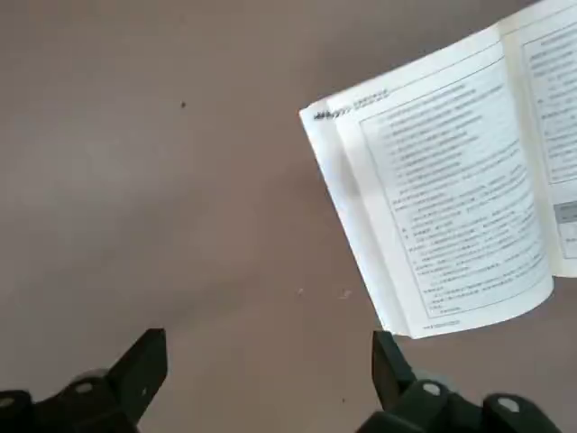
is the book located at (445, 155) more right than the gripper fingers Yes
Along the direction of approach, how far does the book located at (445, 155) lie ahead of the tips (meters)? Roughly 0.123 m.
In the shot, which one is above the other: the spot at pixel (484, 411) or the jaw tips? The jaw tips.
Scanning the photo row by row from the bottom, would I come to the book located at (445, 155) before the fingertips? No.
